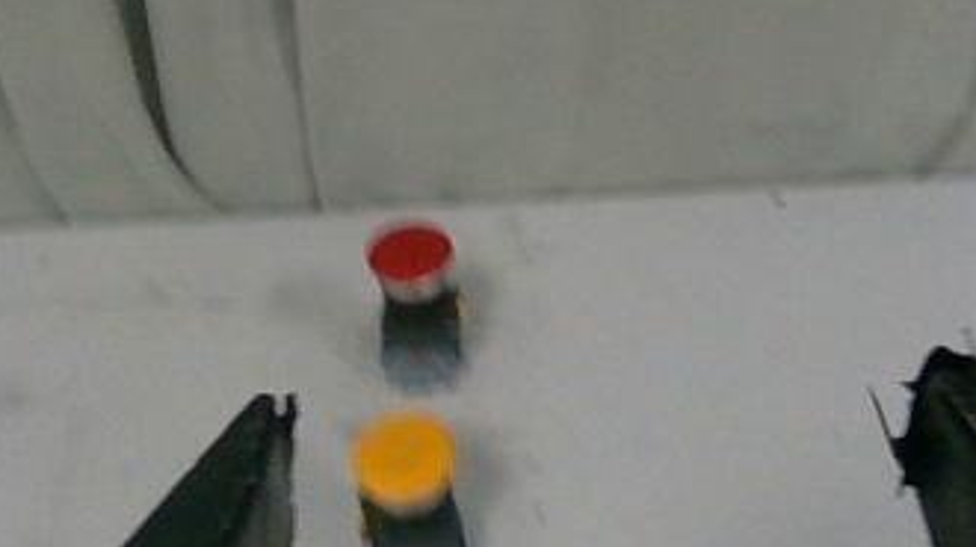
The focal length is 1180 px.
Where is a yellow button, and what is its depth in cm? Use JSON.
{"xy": [406, 450], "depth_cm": 42.6}
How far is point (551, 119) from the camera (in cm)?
59.4
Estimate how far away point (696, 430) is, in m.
0.519
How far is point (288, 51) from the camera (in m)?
0.560
